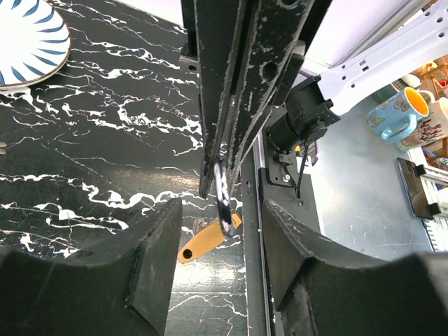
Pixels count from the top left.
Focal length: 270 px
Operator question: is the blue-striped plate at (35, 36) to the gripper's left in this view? yep
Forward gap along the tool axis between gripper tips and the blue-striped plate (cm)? Roughly 33.5 centimeters.
